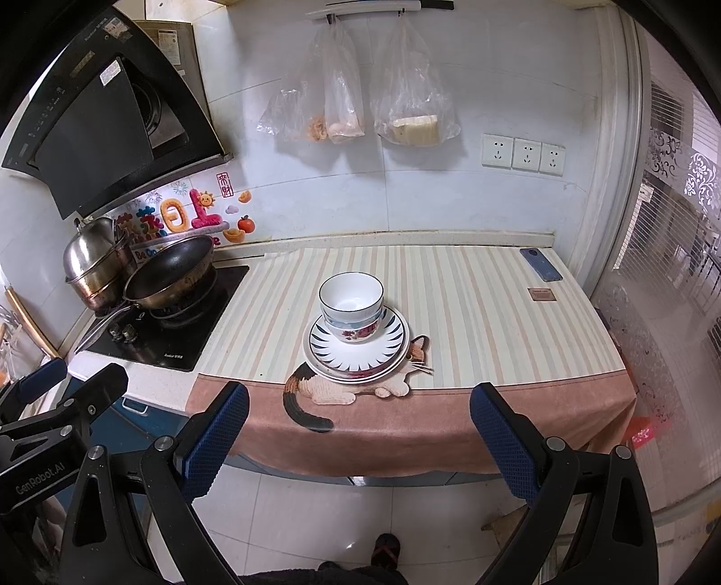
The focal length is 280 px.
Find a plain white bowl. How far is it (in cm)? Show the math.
Pixel: (351, 297)
Edge pixels: (319, 297), (382, 297)
Size in the image = 382 − 319 = 63 px
Real size ≈ 11.4 cm
Depth = focal length × real size ÷ size in the image = 280 × 11.4 ÷ 63 = 50.7 cm
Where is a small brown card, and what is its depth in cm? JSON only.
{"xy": [536, 293], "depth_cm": 62.1}
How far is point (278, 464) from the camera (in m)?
0.55
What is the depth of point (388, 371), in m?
0.48
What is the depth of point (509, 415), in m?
0.08
